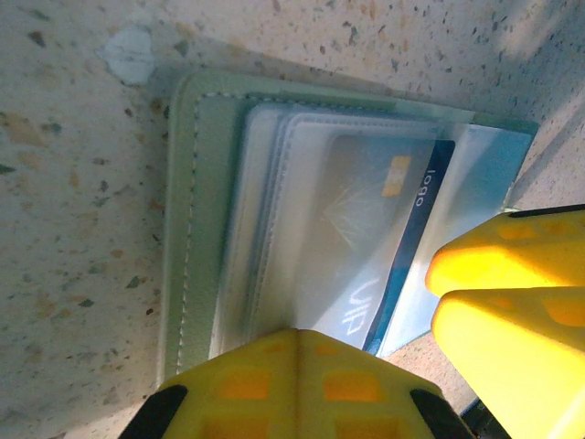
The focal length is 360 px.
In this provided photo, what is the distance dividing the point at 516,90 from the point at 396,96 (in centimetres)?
7.6

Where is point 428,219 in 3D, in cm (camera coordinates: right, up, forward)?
(4.7, 0.0, 12.2)

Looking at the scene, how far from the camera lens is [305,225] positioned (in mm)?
83

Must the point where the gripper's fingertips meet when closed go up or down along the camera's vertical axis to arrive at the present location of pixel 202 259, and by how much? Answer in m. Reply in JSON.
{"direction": "up", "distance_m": 0.026}

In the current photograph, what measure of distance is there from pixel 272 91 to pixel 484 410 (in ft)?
1.54

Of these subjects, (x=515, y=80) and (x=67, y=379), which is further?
(x=515, y=80)

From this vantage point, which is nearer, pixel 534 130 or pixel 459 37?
pixel 459 37

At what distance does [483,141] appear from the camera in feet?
0.41

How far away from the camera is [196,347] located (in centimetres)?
8.2

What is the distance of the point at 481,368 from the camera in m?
0.09

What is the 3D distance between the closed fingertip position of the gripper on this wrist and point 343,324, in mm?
24

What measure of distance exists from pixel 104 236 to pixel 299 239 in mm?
40

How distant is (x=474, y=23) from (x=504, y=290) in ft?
0.25

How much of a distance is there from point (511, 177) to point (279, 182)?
0.421 feet

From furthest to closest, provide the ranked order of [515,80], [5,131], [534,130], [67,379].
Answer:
[534,130], [515,80], [67,379], [5,131]

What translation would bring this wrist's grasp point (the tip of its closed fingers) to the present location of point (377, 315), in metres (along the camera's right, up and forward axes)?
(0.029, 0.000, 0.033)

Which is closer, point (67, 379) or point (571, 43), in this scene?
point (67, 379)

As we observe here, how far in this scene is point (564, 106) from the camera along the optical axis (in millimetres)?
178

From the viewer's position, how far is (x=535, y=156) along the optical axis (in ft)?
0.60

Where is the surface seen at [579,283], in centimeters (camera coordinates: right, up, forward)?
(8.5, -1.9, 10.4)

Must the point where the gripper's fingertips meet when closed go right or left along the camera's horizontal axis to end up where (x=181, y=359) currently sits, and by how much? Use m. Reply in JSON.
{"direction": "left", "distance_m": 0.027}

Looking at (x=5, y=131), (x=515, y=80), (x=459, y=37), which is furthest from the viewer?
(x=515, y=80)

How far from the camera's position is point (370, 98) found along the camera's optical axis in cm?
8.6

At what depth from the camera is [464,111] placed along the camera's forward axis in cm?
11.2

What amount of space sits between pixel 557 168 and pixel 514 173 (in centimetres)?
8.9

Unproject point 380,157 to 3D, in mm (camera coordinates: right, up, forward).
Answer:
(22, 16, 90)

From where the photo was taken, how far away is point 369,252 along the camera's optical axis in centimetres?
10.5
